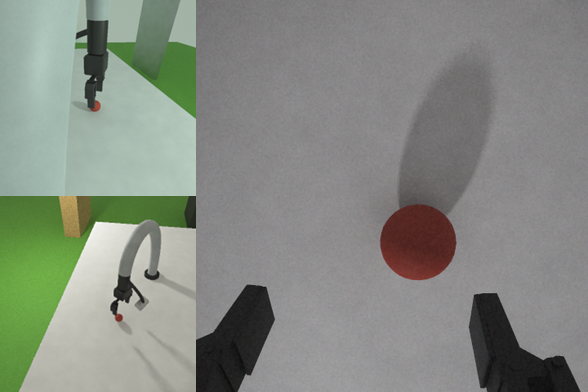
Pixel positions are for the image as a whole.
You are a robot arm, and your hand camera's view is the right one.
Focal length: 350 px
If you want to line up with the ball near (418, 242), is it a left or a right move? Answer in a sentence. The ball near (418, 242) is positioned to the gripper's right.
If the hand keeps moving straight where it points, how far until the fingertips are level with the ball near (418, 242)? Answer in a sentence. Measured along the approach axis, the fingertips are short of the ball near (418, 242) by 2.9 cm.
